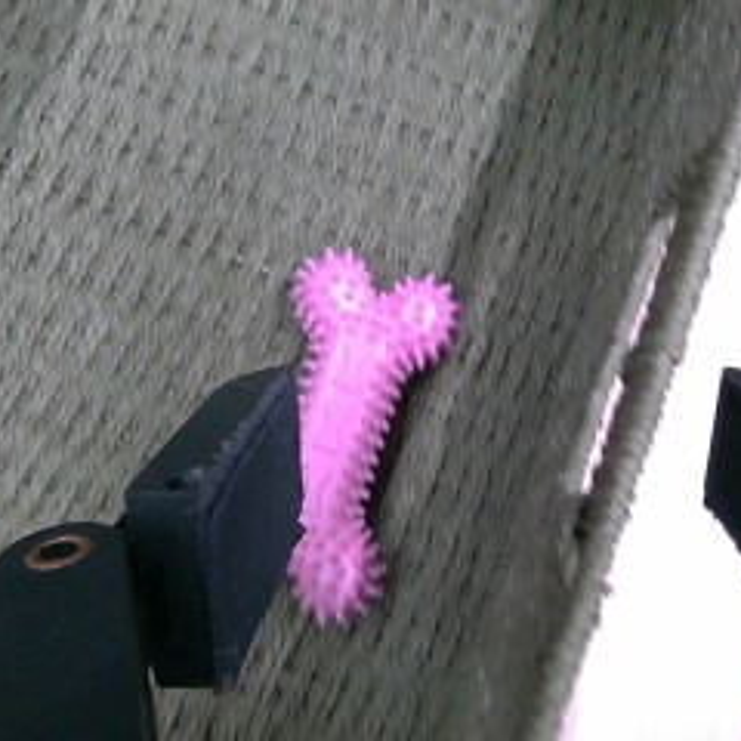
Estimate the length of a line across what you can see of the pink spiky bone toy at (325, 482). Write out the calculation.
True size ≈ 10.0 cm
Edges: (294, 595), (378, 291)
Apparent size = √((378 − 294)² + (595 − 291)²) = 315 px
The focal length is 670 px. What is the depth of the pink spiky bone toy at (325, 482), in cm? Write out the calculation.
Depth = focal length × true size ÷ apparent size = 670 × 10.0 ÷ 315 = 21.3 cm
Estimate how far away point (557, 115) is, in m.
0.265
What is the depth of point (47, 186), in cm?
24.6
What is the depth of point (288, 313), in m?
0.245
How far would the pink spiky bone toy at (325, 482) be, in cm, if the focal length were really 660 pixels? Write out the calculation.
Depth = focal length × true size ÷ apparent size = 660 × 10.0 ÷ 315 = 21.0 cm
